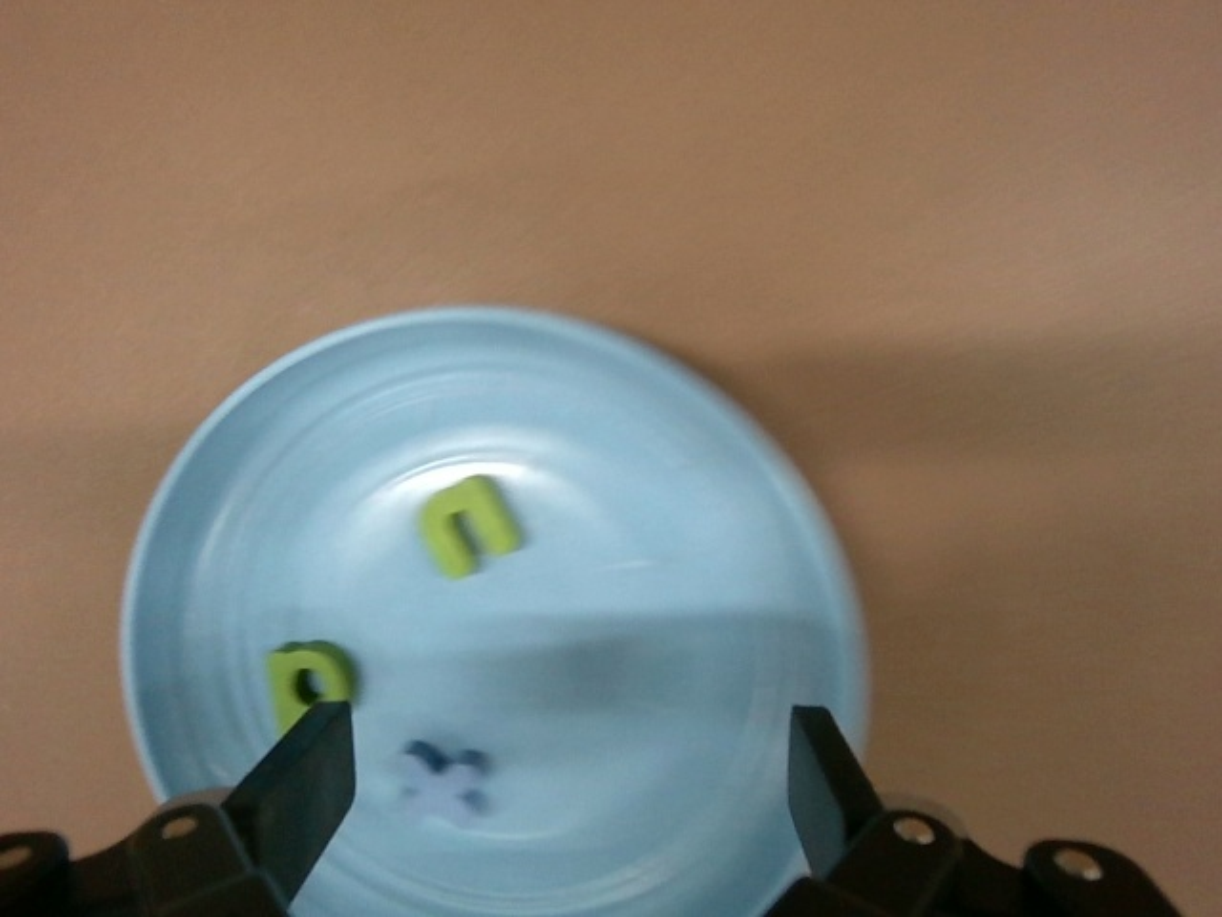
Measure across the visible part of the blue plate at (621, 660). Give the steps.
True size ≈ 19.4 cm
Edges: (125, 612), (856, 612)
Apparent size = 856 - 125 = 731 px
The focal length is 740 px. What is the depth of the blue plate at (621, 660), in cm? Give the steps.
Depth = focal length · true size / apparent size = 740 · 19.4 / 731 = 19.6 cm
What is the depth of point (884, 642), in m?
0.21
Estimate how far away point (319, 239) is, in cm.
21.0
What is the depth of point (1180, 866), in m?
0.21
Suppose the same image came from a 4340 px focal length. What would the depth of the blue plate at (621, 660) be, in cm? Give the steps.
Depth = focal length · true size / apparent size = 4340 · 19.4 / 731 = 115.2 cm
